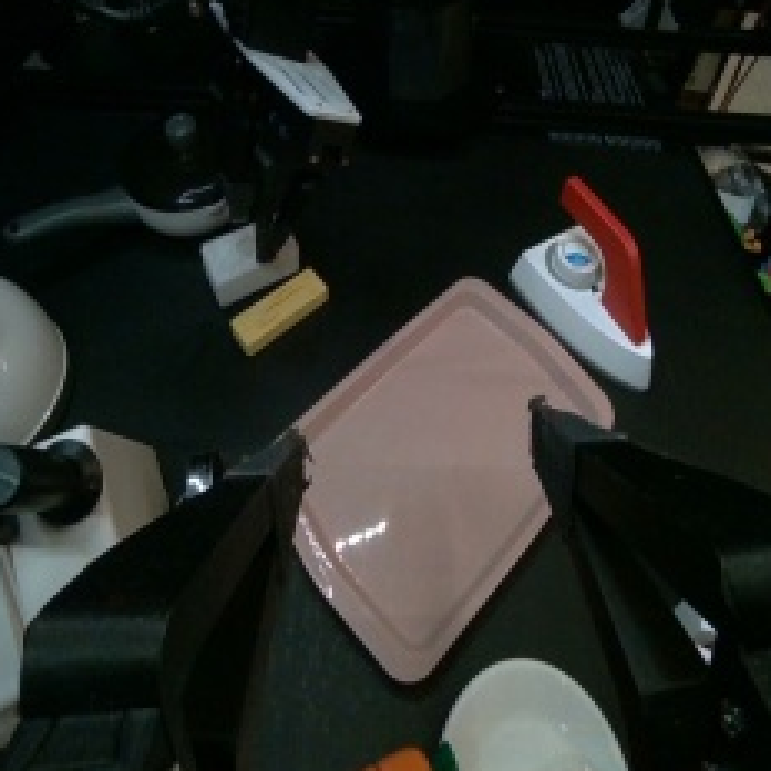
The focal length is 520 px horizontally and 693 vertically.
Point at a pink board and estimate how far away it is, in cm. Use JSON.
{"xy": [450, 397], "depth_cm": 39.0}
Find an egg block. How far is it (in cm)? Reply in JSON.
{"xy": [277, 314], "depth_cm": 41.5}
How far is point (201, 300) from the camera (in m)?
0.431
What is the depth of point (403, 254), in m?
0.469
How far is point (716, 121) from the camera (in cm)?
56.8
